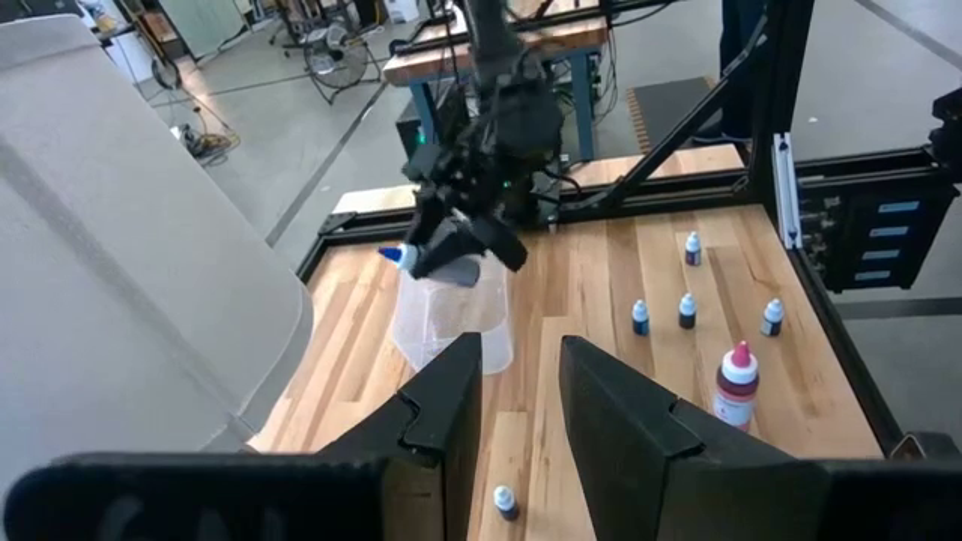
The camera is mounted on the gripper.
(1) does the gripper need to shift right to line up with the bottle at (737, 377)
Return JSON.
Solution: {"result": true}
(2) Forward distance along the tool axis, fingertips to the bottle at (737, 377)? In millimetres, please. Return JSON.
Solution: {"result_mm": 278}
